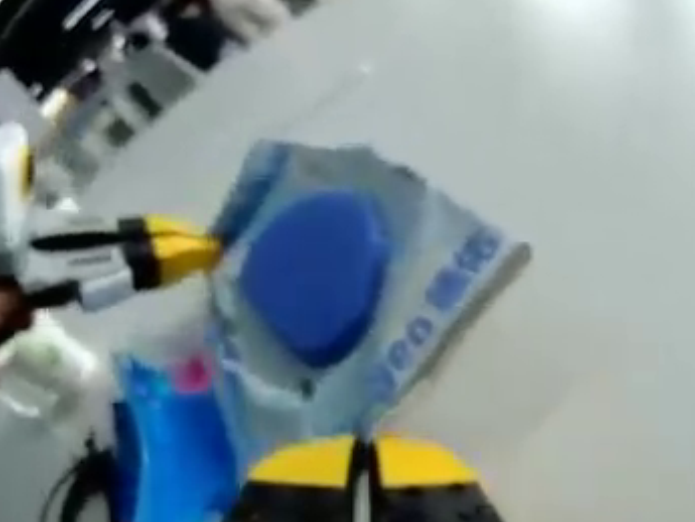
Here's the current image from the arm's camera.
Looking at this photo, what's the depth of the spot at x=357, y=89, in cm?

approximately 40.8 centimetres

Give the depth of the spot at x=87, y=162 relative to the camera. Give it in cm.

approximately 292.1 centimetres

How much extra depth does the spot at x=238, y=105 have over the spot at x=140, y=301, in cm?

approximately 23.7 centimetres

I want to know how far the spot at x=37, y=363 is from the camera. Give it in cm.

approximately 29.0 centimetres

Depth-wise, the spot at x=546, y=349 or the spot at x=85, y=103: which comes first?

the spot at x=546, y=349

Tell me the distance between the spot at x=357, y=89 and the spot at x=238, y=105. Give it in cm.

approximately 27.4 centimetres

